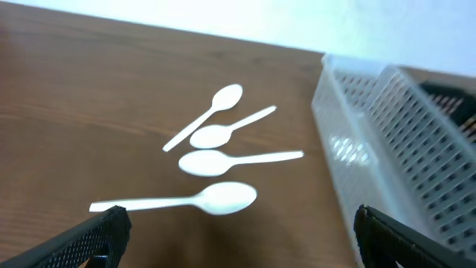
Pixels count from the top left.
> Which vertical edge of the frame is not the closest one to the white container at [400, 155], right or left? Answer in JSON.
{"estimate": "left"}
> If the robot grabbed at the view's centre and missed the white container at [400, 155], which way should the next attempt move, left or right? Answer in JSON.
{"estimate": "right"}
